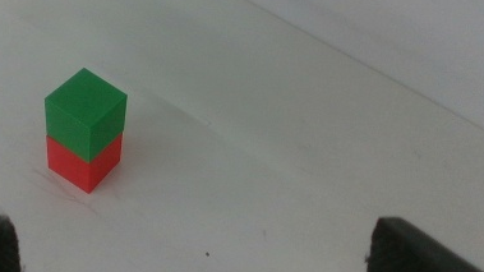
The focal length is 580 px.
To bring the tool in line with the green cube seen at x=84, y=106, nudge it left.
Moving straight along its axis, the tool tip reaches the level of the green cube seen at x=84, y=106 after 13.5 in.
